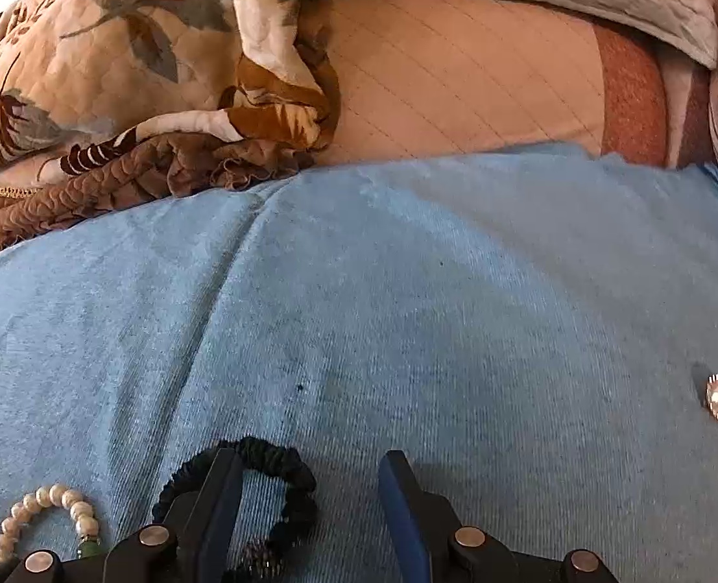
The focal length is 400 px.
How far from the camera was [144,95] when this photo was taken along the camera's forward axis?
0.270 metres

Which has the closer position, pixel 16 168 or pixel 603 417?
pixel 603 417

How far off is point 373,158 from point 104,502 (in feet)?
1.025

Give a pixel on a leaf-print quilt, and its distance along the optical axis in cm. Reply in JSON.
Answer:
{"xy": [122, 70], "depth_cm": 24.4}

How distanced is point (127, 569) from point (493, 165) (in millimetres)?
316

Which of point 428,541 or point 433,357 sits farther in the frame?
point 433,357

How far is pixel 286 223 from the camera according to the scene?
0.810ft

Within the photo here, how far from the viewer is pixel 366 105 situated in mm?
311

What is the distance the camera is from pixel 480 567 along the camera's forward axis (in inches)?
2.47

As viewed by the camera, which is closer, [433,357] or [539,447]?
[539,447]

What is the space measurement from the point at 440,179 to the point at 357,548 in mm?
239

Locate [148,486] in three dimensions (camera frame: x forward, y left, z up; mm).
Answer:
(122, 79, -72)

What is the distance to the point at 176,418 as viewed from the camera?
145 mm

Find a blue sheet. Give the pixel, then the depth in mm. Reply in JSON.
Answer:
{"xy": [445, 297], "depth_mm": 181}

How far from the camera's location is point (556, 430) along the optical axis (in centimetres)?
12.5

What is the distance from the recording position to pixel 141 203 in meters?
0.324

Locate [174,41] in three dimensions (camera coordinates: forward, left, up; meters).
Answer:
(0.246, 0.133, 0.205)

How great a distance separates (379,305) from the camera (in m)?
0.182

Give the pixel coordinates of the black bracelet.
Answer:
[297, 492]

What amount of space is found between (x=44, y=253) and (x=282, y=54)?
27.2 cm
